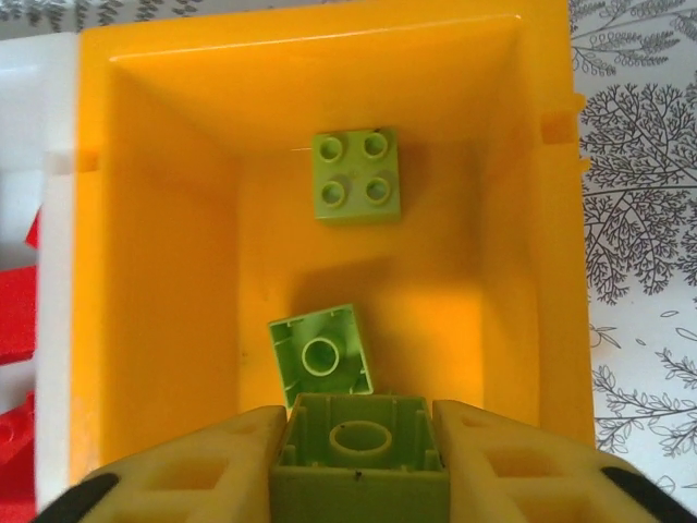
A string stretched from the orange bin at (163, 272) to the spot at (620, 318) would measure 16 centimetres.
From the lens, the orange bin at (163, 272) is about 13 centimetres away.
In camera coordinates, the spot at (428, 173) has a depth of 17 centimetres.
The z-distance from the camera to the spot at (620, 318) is 16 centimetres.
